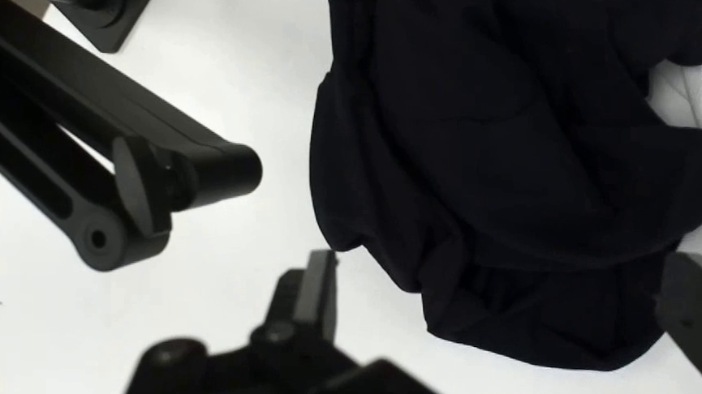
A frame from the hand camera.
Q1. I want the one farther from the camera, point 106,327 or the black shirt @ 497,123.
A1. Probably point 106,327.

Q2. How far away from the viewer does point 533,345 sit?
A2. Around 14.4 in.

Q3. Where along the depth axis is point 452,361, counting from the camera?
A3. Approximately 17.2 in.

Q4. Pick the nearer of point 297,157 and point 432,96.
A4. Going with point 432,96.

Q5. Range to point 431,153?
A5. It's about 13.0 in away.

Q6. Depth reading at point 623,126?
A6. About 12.2 in.

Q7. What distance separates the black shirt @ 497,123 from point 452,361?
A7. Close to 8.1 in.

